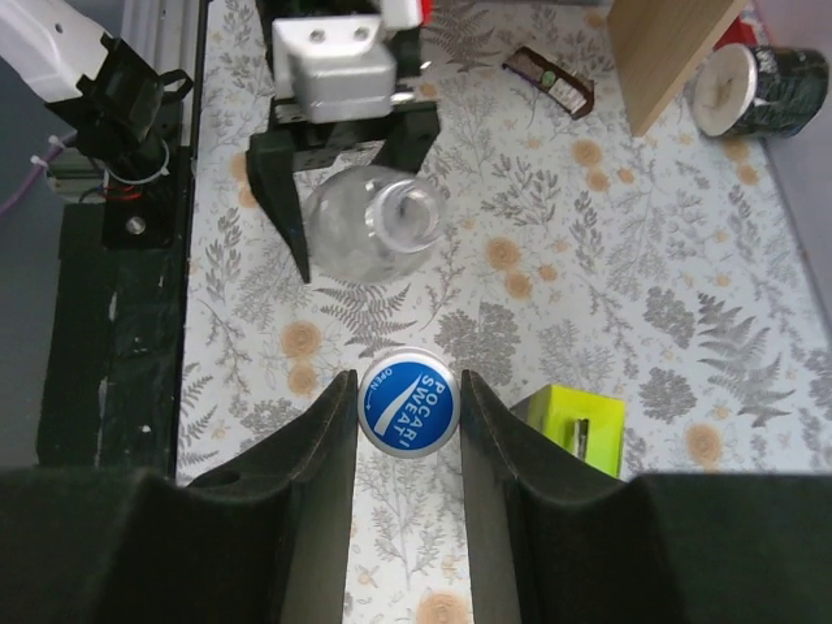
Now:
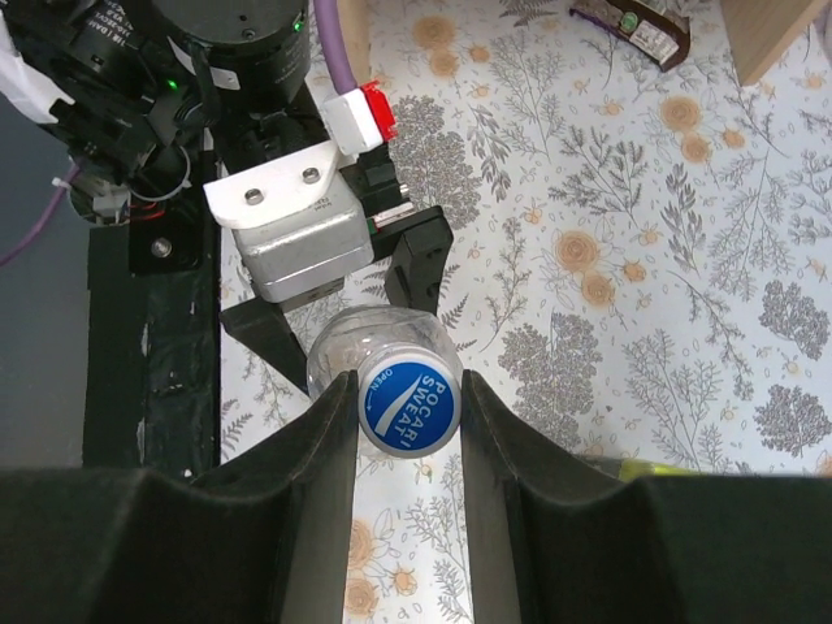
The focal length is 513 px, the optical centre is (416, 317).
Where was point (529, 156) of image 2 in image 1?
[466, 175]
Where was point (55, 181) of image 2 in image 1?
[33, 159]
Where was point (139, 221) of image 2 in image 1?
[116, 200]
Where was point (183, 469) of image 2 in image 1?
[142, 425]
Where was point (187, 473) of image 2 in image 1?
[146, 429]
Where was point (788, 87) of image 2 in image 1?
[666, 141]
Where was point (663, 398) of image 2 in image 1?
[568, 375]
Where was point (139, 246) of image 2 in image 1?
[114, 222]
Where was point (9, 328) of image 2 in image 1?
out of view
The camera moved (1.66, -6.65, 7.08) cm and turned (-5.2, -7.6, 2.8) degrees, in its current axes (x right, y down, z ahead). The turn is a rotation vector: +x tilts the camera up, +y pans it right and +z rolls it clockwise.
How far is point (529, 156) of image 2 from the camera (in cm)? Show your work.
In image 1: (466, 175)
Lens distortion: small
With the camera's turn undone = (466, 175) rotated by (5.2, 7.6, -2.8) degrees = (530, 116)
Shift in y = 116 - 156 = -40 px
Pixels from centre = 116 - 317 = -201 px
Depth = (focal length * move down - pixels from centre * move ahead) / shift = (513 * (-6.65) - (-201) * 7.08) / (-40) = (-3411.45 - (-1423.08)) / (-40) = -1988.37 / (-40) = 49.7 cm
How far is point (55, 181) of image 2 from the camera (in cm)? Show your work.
In image 1: (33, 159)
Lens distortion: small
With the camera's turn undone = (33, 159) rotated by (5.2, 7.6, -2.8) degrees = (113, 139)
Shift in x = 113 - 55 = 58 px
Pixels from centre = 113 - 416 = -303 px
Depth = (focal length * move right - pixels from centre * move ahead) / shift = (513 * 1.66 - (-303) * 7.08) / 58 = (851.58 - (-2145.24)) / 58 = 2996.82 / 58 = 51.7 cm
